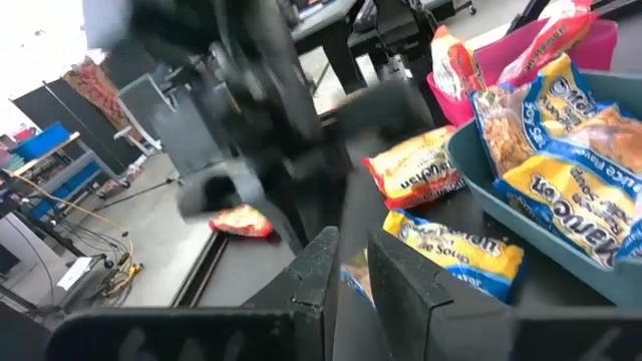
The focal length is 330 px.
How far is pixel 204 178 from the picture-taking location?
222 mm

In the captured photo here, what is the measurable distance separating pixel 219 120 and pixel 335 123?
5.8 cm

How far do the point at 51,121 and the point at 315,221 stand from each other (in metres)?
5.83

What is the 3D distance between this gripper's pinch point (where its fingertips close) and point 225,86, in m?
0.10

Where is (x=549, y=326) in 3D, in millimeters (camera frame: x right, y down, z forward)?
(25, 16, 35)

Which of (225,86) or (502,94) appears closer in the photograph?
(225,86)

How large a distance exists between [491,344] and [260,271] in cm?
40.7

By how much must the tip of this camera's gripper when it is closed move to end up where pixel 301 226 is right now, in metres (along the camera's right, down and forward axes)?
(-0.024, 0.008, 0.098)

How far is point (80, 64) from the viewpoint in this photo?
4.76m

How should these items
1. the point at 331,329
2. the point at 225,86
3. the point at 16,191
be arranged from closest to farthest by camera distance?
the point at 331,329 < the point at 225,86 < the point at 16,191

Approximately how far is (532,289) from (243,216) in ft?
1.25

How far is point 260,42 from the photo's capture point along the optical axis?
0.679ft

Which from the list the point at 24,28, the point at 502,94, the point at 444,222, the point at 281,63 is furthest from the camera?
the point at 24,28

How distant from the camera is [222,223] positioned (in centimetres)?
50.7

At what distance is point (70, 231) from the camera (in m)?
3.72

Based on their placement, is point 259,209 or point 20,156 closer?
point 259,209

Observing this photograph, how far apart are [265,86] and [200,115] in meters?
0.05

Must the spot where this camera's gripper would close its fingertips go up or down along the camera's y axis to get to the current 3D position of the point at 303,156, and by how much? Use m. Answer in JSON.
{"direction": "up", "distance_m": 0.035}

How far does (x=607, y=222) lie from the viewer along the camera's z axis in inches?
8.43

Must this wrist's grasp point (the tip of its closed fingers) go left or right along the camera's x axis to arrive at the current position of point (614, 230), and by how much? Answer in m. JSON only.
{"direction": "right", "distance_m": 0.180}

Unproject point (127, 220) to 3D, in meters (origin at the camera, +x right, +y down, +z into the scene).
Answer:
(-2.275, 0.426, 3.746)

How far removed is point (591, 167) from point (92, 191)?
5.86 m

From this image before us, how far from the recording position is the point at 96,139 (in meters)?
4.91

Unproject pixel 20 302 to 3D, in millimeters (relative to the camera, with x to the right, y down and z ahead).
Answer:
(-2268, 890, 2409)

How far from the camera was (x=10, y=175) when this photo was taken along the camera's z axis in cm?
235.2

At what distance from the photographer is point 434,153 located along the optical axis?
0.37 metres

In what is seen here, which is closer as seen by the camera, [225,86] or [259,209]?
[225,86]
